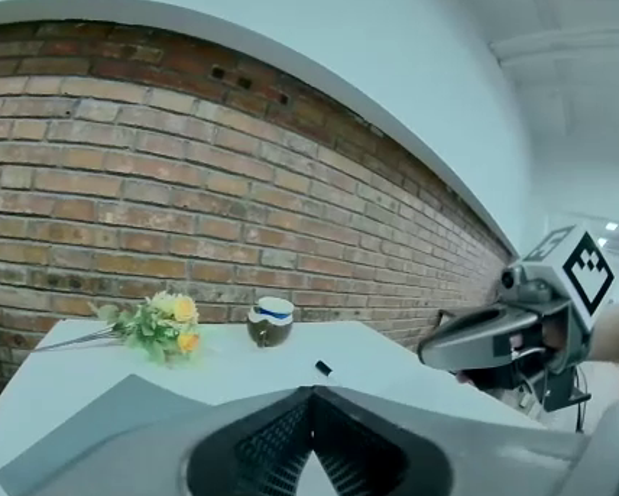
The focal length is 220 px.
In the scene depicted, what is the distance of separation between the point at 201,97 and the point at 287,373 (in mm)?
672

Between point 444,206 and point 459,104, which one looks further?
point 444,206

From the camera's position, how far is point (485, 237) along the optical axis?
152.0 cm

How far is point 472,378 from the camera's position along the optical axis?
164 mm

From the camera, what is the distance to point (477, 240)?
4.708ft

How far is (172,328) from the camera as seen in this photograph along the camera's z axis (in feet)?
0.945

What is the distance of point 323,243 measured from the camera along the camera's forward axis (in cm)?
72.6

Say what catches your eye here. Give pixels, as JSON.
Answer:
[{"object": "notebook", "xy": [103, 421]}]

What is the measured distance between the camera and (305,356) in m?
0.411

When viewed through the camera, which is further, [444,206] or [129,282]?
[444,206]

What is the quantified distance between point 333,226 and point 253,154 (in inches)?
13.23

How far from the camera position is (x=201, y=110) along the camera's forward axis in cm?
49.3

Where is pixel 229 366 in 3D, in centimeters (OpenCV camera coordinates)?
(-13.8, 19.8, 32.4)

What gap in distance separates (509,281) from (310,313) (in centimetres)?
63.2

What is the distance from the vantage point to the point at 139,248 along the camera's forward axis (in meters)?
0.459

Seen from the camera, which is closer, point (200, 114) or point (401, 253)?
point (200, 114)

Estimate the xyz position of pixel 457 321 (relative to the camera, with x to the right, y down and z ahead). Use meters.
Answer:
(0.151, 0.071, 0.186)

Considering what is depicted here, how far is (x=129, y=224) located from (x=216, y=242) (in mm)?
220
